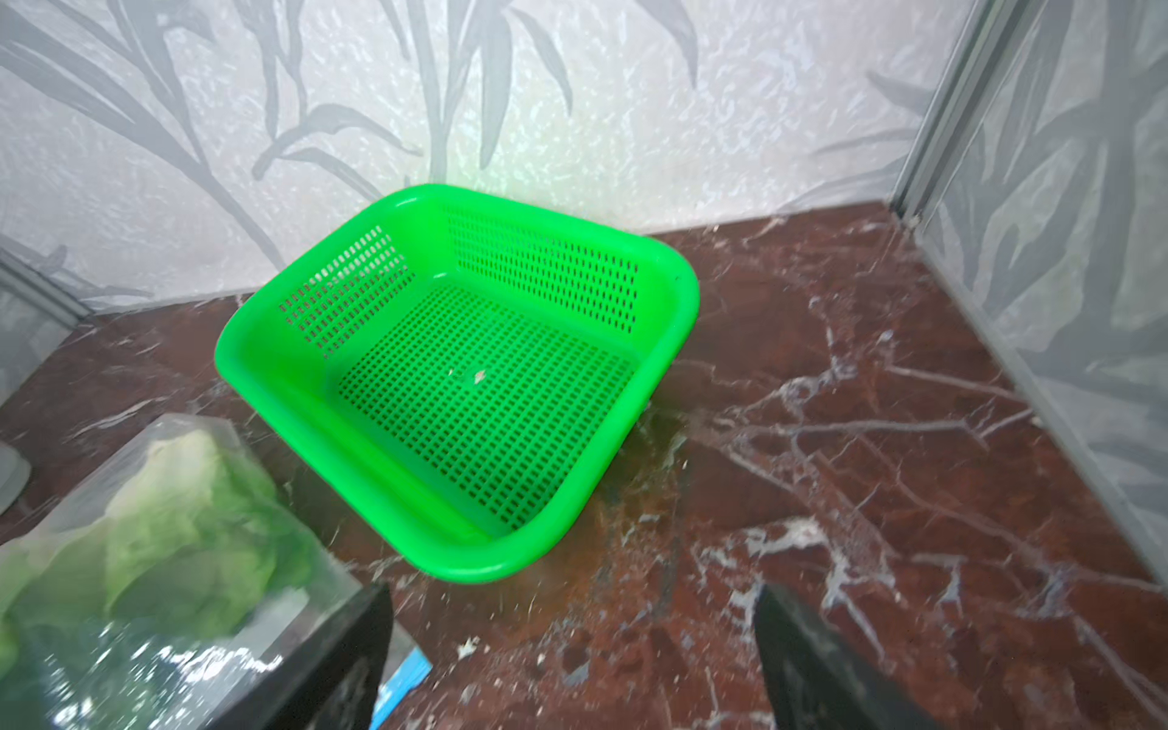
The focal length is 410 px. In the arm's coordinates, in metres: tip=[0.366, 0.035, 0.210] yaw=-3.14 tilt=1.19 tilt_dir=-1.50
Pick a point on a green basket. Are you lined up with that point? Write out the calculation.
Green basket: at (456, 351)
Going straight down, the gripper lands at: (630, 694)
Offset right in the image ≈ -0.156 m
Offset up in the image ≈ 0.268 m
Image right, in the arm's axes = (cos(yaw), sin(yaw)) = (cos(-3.14), sin(-3.14)) = (-1.000, -0.002)
Image up, in the arm's axes = (-sin(yaw), cos(yaw)) = (0.002, -1.000)
Move = offset right · image right + offset up · image up = -0.156 · (-1.000, -0.002) + 0.268 · (0.002, -1.000) = (0.157, -0.268) m
Target = tip + move = (0.366, 0.035) + (0.157, -0.268) = (0.523, -0.233) m
Distance to move = √(0.157² + (-0.268)²) = 0.311 m
Lined up (within 0.02 m)? 0.311 ≥ 0.02, so no
